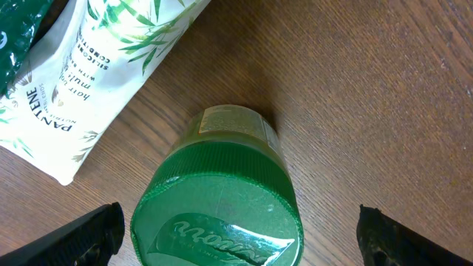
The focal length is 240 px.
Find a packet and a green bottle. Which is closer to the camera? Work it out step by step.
Packet: pixel (91, 63), depth ~ 10.8 cm
Green bottle: pixel (216, 218), depth ~ 8.5 cm
Compare the depths: 8.5 < 10.8
Closer to the camera: green bottle
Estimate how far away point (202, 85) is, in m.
0.151
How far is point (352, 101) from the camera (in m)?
0.151
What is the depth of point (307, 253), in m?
0.200
